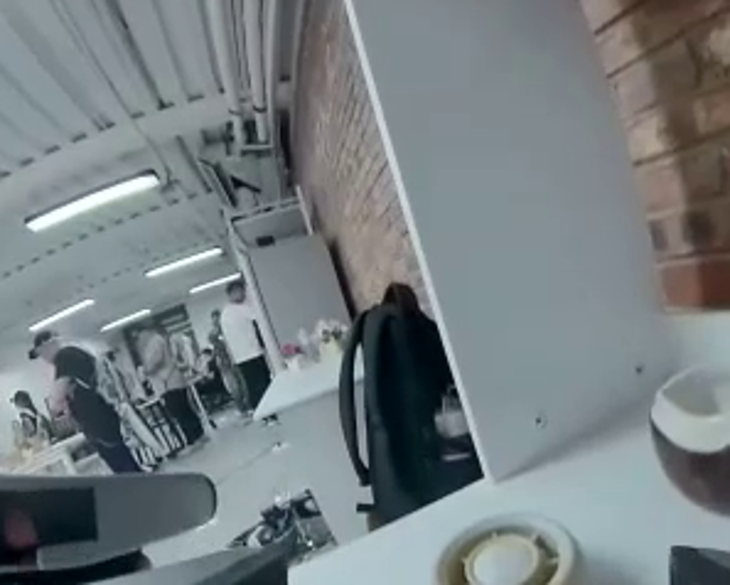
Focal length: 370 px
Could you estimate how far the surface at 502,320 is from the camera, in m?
About 0.270m.
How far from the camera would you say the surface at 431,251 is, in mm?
Maybe 265mm.
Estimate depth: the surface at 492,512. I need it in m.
Somewhere near 0.226m.
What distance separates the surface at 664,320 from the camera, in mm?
296mm, roughly.
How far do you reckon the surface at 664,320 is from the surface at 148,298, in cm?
That's roughly 476.7cm.
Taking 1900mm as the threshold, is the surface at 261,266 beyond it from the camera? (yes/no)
Yes.
